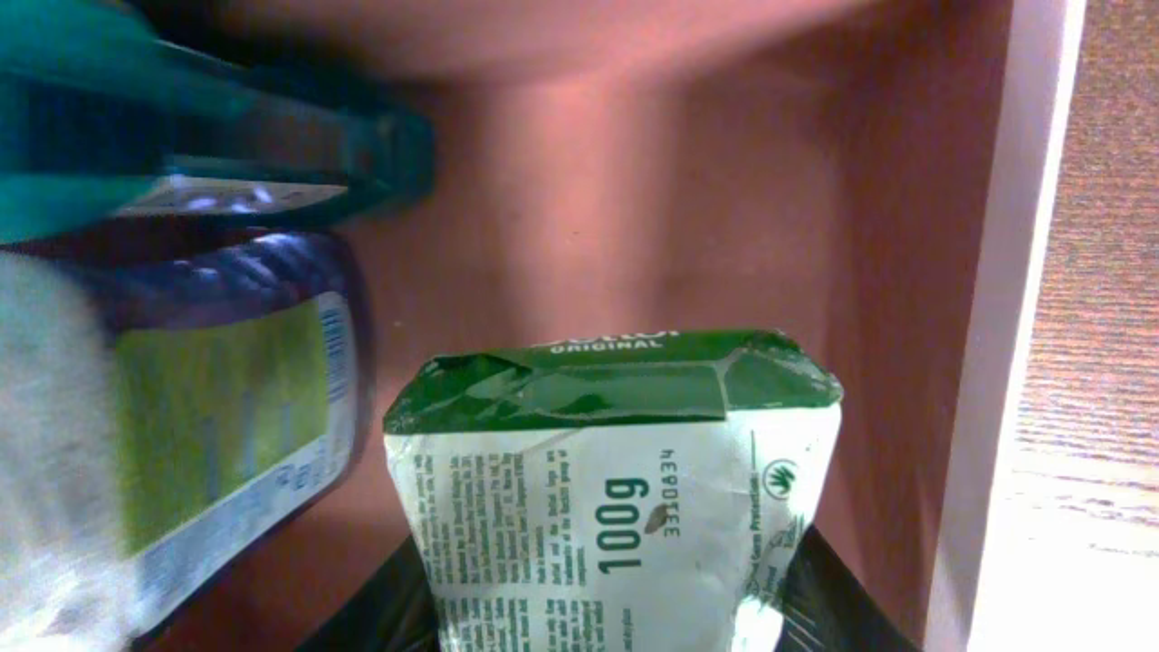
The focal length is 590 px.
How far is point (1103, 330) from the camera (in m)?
0.16
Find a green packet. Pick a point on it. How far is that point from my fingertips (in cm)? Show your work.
Where the fingertips would meet: pixel (573, 539), depth ~ 9.5 cm
Green packet: pixel (609, 460), depth ~ 6.5 cm
Ahead = object depth - fingertip depth = 6.5 - 9.5 = -3.0 cm
Right of the fingertips ~ 0.4 cm
Down from the fingertips ~ -2.0 cm
Total distance = sqrt(ahead**2 + right**2 + down**2) = sqrt((-3.0)**2 + 0.4**2 + (-2.0)**2) = 3.6 cm
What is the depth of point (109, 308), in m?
0.10
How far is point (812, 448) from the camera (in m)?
0.06
